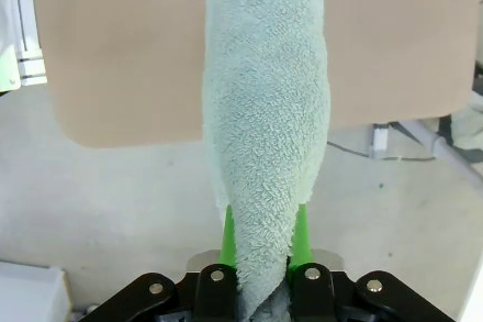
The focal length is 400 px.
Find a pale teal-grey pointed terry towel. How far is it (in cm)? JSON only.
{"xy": [265, 77], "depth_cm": 14.4}
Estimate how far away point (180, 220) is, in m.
1.618
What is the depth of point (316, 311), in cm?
8.9
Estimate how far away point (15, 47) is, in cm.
58.1
